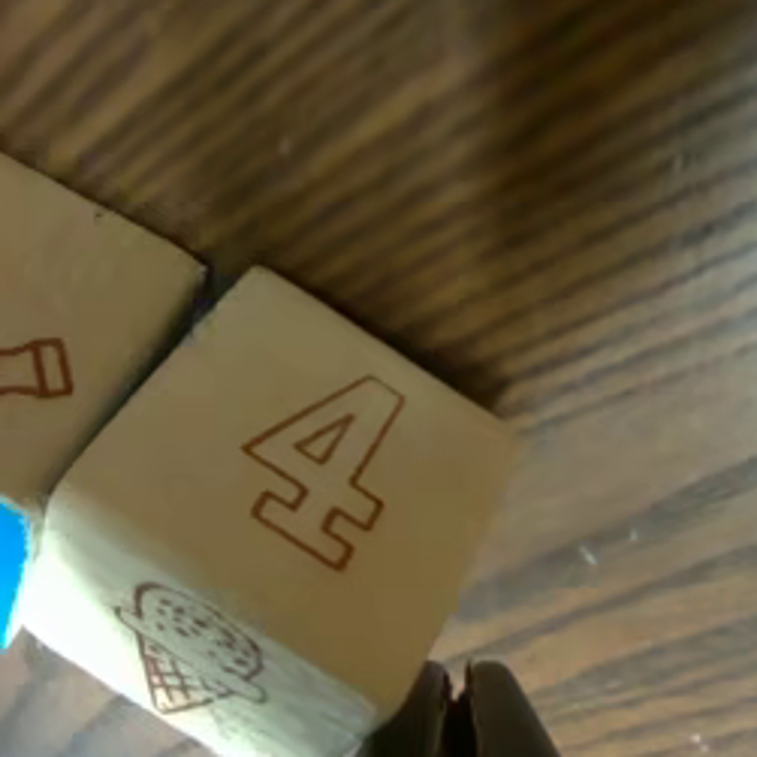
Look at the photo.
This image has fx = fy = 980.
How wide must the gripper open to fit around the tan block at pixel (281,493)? 32 mm
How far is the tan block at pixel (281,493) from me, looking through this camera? 84 mm
